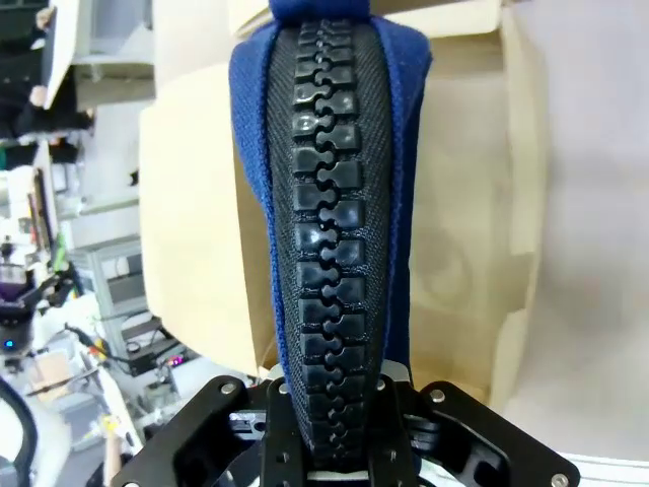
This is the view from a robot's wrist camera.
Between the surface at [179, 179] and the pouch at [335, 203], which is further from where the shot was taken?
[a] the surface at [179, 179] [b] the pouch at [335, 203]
[a] the surface at [179, 179]
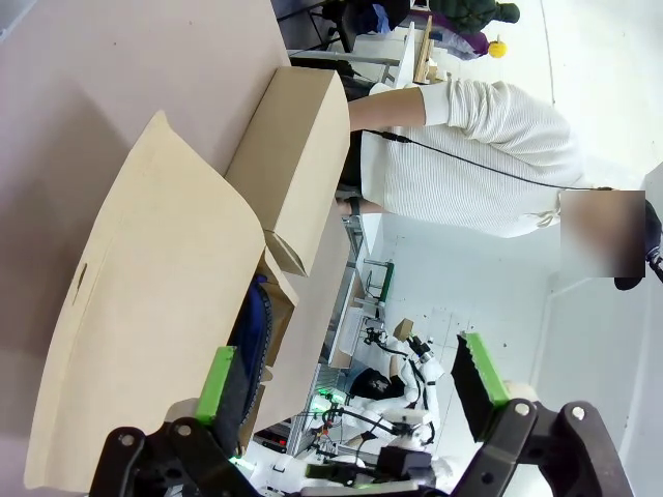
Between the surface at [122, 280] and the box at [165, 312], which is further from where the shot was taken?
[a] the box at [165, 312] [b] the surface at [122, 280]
[a] the box at [165, 312]
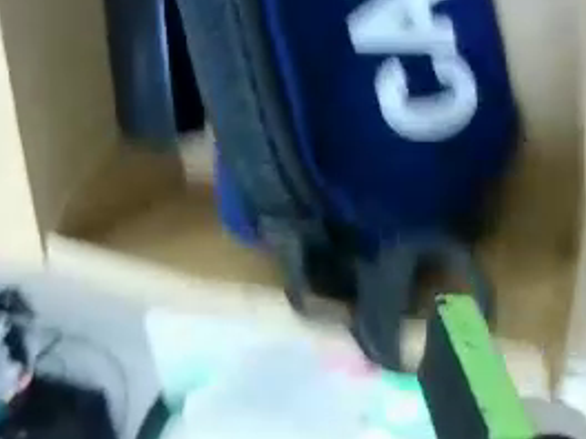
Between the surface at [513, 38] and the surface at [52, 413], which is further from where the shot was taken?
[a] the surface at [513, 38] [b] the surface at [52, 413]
[b] the surface at [52, 413]
